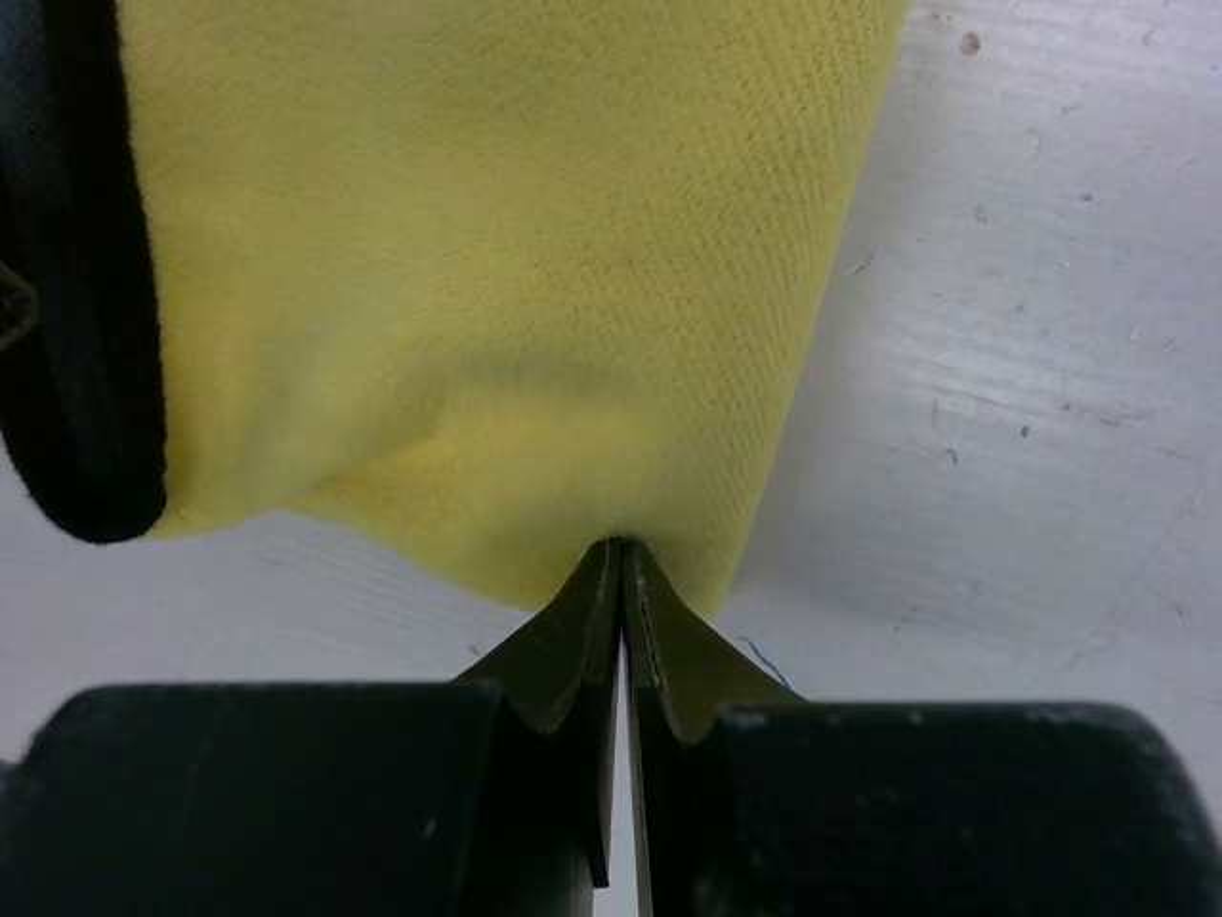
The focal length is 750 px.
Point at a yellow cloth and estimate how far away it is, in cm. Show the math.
Location: (493, 253)
Endpoints: (159, 306), (816, 306)
Size in pixels = 816 - 159 = 657 px
Physical size ≈ 12.3 cm
Distance = focal length * physical size / size in pixels = 750 * 12.3 / 657 = 14.0 cm
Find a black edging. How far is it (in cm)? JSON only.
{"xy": [83, 409], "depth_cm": 14.4}
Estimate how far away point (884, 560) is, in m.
0.160
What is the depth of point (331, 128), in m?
0.125
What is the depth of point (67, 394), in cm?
14.2
